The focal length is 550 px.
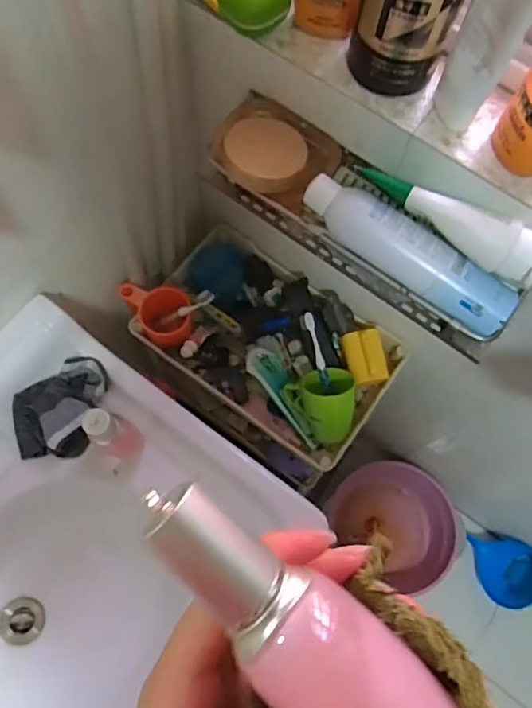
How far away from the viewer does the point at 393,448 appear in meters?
1.37

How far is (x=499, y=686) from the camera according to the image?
4.707 ft

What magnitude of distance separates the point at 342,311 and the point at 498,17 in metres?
0.50

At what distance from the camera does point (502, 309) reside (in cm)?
55.2

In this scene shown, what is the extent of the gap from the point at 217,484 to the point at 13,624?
1.192ft

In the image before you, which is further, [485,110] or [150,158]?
[150,158]

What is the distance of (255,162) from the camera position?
605 mm

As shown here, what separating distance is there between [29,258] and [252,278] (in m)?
0.41

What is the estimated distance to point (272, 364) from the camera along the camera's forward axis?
91.6 centimetres

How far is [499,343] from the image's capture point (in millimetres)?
734

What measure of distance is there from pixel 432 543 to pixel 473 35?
4.221ft

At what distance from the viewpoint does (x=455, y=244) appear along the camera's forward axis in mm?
545

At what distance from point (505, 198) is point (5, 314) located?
23.27 inches

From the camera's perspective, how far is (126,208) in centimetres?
74.1

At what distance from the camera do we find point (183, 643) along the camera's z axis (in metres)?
0.20

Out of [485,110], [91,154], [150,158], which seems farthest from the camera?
[150,158]

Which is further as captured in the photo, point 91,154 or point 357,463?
point 357,463

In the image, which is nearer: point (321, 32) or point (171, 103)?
point (321, 32)

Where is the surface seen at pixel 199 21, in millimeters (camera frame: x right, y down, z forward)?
(-76, -380, 627)

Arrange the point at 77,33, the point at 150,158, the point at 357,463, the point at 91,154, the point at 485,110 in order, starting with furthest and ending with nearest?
the point at 357,463, the point at 150,158, the point at 91,154, the point at 485,110, the point at 77,33

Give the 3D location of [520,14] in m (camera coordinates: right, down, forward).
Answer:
(0.203, -0.271, 0.438)

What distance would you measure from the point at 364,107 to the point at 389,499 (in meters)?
1.14

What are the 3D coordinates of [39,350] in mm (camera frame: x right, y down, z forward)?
(-293, -5, 711)
